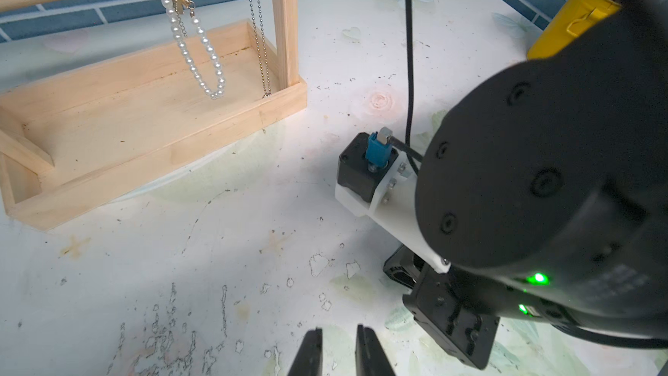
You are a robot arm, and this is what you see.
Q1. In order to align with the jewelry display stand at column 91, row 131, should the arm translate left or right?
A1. Left.

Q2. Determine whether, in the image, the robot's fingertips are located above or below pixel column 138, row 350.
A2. Above.

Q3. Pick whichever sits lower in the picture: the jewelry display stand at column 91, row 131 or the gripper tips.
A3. The gripper tips.

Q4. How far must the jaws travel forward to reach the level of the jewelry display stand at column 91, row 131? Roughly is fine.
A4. 23 cm.

